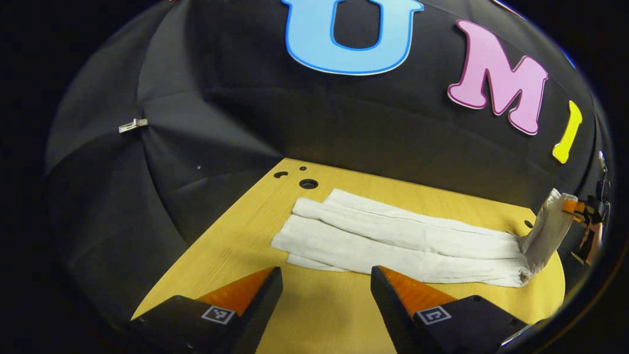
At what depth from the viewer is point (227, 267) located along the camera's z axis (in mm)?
288

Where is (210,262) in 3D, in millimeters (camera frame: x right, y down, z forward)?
(-202, 179, 290)

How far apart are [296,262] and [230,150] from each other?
47.2 centimetres

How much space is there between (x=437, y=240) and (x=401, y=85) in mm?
413

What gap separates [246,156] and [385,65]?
0.522m

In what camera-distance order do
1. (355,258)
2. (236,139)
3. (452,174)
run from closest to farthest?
(355,258)
(452,174)
(236,139)

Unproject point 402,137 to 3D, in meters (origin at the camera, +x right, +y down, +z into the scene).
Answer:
(0.233, -0.122, 0.462)

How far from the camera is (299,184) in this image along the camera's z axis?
1.784 feet

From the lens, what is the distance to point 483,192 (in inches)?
18.44

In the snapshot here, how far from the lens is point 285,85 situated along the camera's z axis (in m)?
0.450

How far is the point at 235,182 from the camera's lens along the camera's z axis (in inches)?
25.62

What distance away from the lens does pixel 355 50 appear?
1.096 feet

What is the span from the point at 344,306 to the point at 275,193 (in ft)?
1.160

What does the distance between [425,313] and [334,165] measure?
1.873ft

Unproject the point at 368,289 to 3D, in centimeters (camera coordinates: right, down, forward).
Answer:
(8.7, 21.3, 25.9)

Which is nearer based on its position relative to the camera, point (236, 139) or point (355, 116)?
point (355, 116)

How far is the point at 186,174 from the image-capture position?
0.554m

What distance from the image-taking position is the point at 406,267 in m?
0.290

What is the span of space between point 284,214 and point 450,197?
1.705 feet

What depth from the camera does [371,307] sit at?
22.5cm

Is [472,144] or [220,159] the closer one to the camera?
[472,144]

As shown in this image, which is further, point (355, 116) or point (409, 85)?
point (355, 116)

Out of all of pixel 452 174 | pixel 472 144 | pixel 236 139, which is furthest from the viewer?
pixel 236 139
